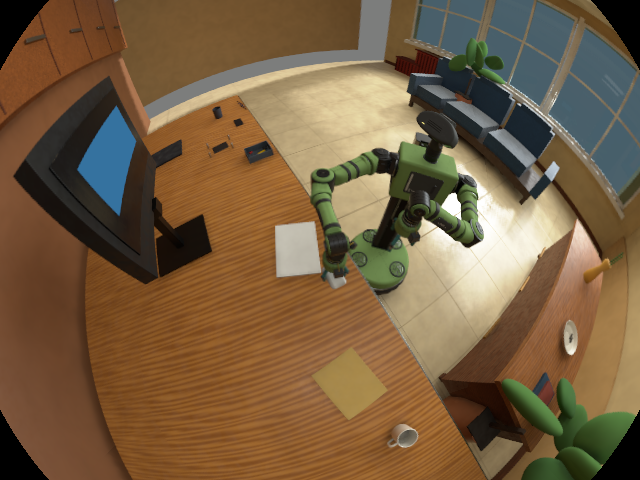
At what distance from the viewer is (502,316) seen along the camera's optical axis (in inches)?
60.17

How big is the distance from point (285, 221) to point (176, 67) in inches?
297.74

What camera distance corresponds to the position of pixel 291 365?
0.81m

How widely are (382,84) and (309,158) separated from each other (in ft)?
11.63

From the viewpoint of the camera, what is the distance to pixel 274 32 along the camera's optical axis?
4867 millimetres

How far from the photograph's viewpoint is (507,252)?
6.519ft

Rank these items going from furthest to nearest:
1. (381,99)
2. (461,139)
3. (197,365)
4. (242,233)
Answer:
(381,99)
(461,139)
(242,233)
(197,365)

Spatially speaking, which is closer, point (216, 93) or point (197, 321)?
point (197, 321)

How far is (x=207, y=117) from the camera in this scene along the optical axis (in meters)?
1.84

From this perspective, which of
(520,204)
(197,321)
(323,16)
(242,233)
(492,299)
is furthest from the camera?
(323,16)

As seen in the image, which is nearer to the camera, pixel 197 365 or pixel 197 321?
pixel 197 365

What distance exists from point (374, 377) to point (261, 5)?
8.77 meters

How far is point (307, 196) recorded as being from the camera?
1247mm

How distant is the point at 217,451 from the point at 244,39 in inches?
344.43

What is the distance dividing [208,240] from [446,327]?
1.99 m

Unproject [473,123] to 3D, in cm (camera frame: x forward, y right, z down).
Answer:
(262.4, 254.3, -193.0)

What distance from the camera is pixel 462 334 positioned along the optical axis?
1583mm

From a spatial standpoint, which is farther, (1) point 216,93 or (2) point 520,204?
(1) point 216,93

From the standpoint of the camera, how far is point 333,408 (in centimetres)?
71.0

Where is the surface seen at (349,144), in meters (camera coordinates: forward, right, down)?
(2.837, 0.413, -1.336)

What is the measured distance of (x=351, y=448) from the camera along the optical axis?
60.9 centimetres

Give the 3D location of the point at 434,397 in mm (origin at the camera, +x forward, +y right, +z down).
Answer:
(702, 512, 704)

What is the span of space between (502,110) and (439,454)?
4747 millimetres
